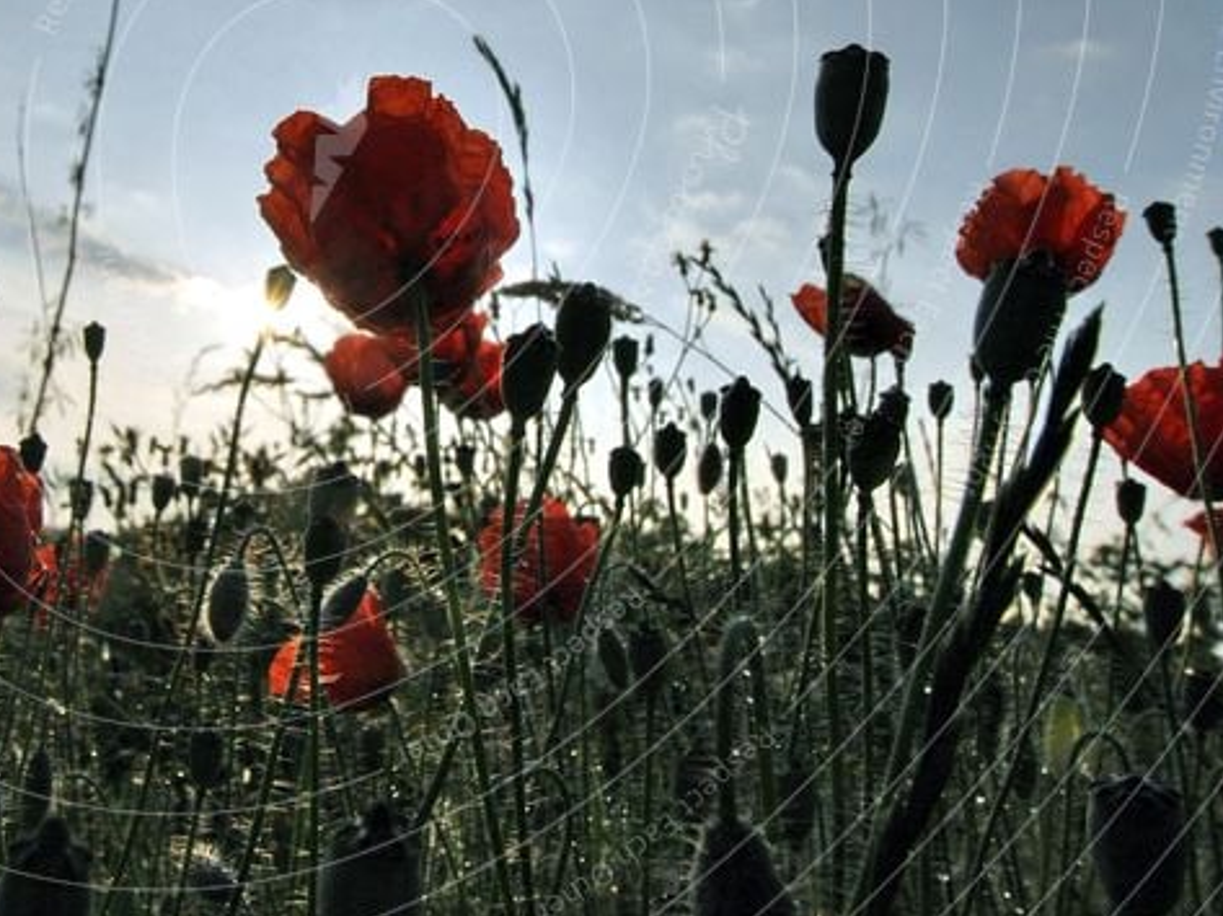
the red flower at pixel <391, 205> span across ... 6.3 centimetres
